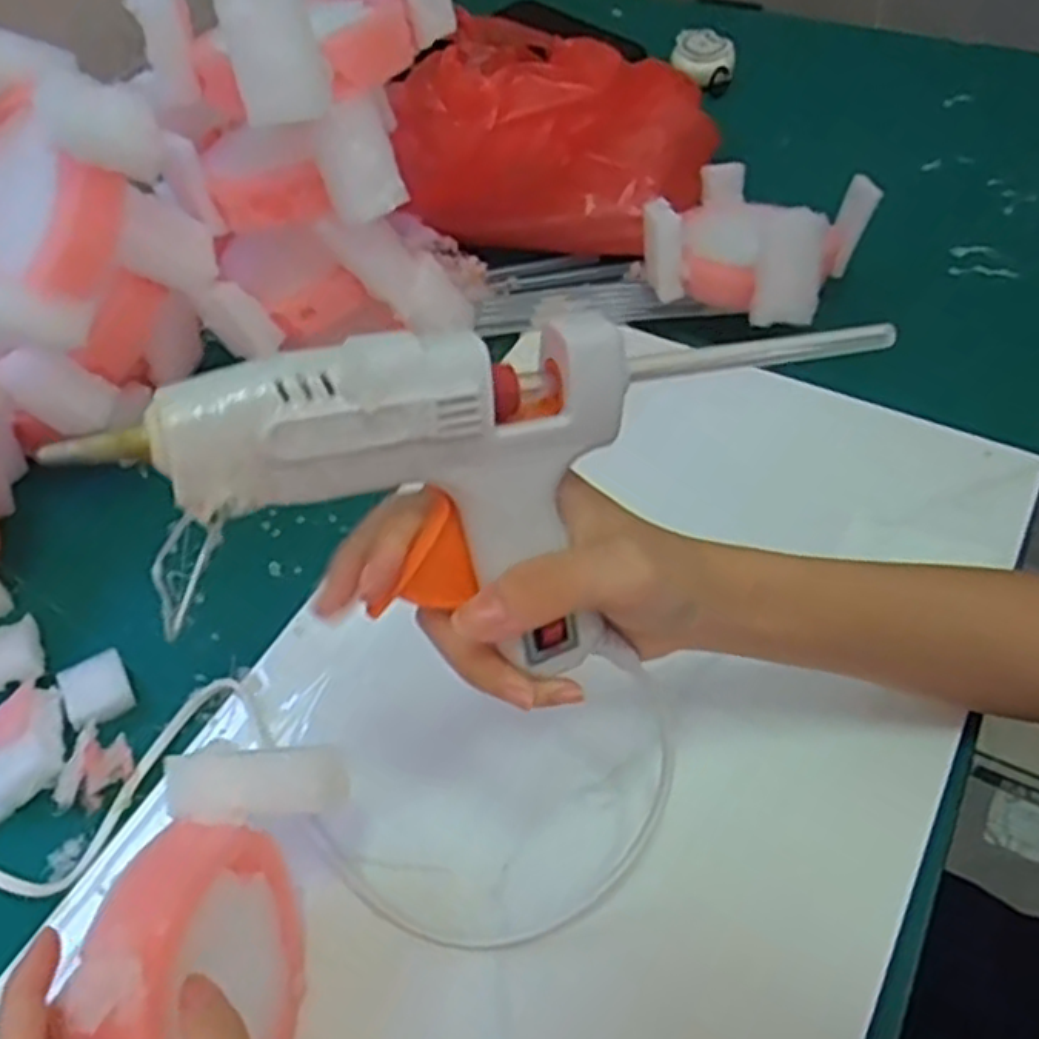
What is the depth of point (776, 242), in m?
0.52
